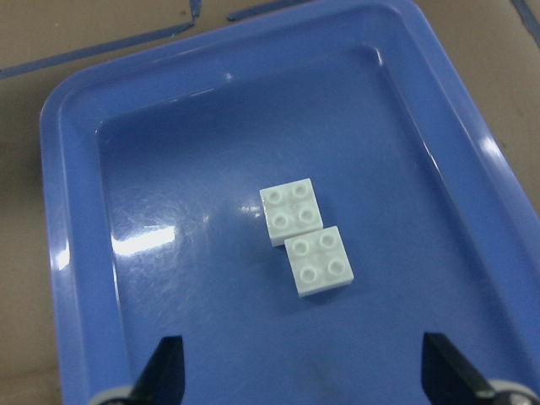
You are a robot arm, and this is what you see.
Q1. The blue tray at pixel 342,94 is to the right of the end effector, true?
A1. Yes

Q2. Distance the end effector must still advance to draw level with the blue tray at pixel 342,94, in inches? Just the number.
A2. 5.1

